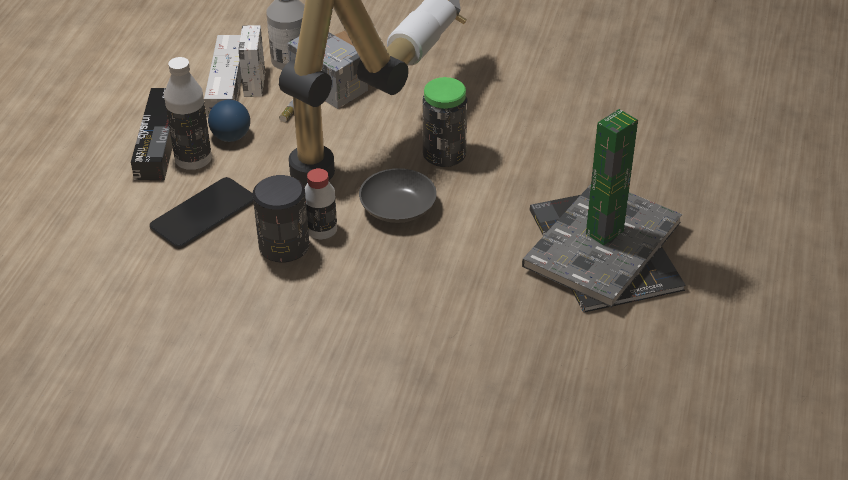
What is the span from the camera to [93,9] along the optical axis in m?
2.451

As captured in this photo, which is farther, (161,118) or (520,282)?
(161,118)

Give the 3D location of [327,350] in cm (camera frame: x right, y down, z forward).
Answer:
(-13.1, 15.0, 184.1)

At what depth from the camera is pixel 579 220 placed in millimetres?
1990

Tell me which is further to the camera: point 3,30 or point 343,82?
point 3,30

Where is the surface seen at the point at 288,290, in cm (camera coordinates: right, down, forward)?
(-19.2, 7.1, 192.5)

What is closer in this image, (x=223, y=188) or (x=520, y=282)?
(x=520, y=282)

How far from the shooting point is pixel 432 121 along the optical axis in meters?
2.061

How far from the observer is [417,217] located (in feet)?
6.576

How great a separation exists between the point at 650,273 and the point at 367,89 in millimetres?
611

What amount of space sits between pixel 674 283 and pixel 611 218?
12.7 centimetres

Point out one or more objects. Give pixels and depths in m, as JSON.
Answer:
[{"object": "box", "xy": [153, 140], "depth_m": 2.114}, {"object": "phone", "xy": [202, 212], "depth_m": 2.035}]

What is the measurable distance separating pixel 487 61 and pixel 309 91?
467mm

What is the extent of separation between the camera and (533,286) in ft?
6.329

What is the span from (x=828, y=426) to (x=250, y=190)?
0.911 metres

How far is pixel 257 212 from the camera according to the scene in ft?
6.284

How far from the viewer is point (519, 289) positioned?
192.5cm

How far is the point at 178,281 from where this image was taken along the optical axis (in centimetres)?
193.9
